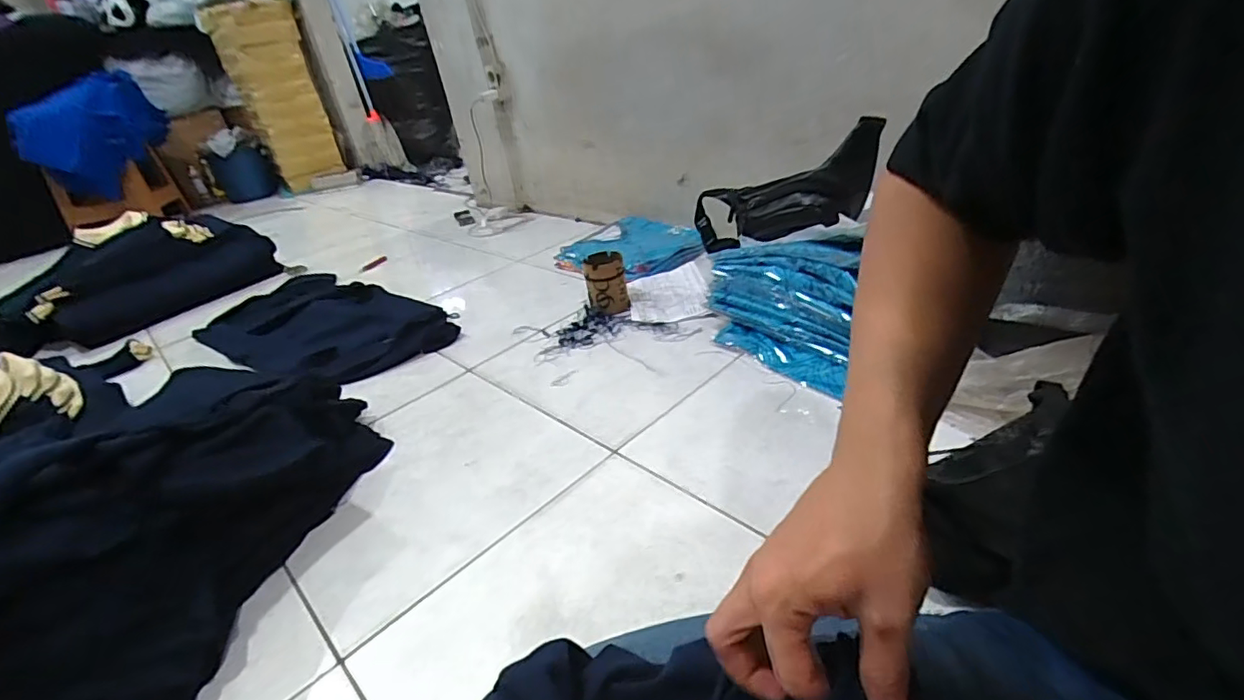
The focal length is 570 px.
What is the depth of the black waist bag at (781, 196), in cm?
101.8
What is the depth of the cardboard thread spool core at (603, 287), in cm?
117.0
